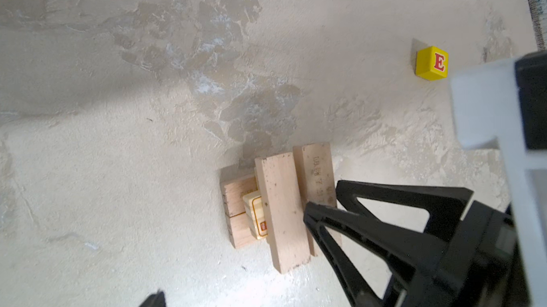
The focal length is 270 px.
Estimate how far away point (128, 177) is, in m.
0.203
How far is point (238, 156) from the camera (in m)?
0.235
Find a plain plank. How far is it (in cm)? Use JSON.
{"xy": [283, 214], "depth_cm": 18.4}
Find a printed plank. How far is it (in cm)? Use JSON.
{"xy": [318, 168], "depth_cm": 19.7}
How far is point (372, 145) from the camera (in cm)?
29.3
